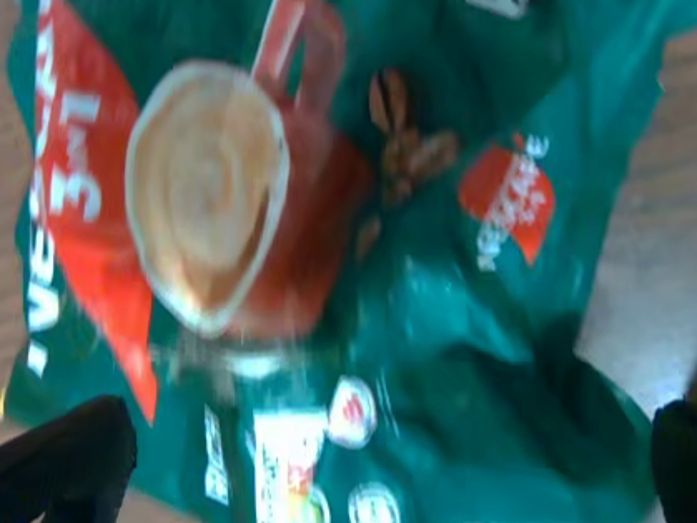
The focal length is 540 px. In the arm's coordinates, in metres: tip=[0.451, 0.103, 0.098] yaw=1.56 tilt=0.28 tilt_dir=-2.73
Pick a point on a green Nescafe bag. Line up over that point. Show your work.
Green Nescafe bag: at (346, 370)
Where the gripper would land: (404, 344)
Error right in the image ≈ -0.013 m
Error up in the image ≈ -0.004 m
Image right, in the arm's axes = (cos(yaw), sin(yaw)) = (cos(1.56), sin(1.56)) = (0.011, 1.000)
Image up, in the arm's axes = (-sin(yaw), cos(yaw)) = (-1.000, 0.011)
Move = error right × image right + error up × image up = -0.013 × (0.011, 1.000) + (-0.004) × (-1.000, 0.011) = (0.004, -0.013) m
Target = tip + move = (0.451, 0.103) + (0.004, -0.013) = (0.455, 0.090) m
Distance to move = √(0.004² + (-0.013)²) = 0.014 m
Already lined up (within 0.02 m)? 0.014 < 0.02, so yes
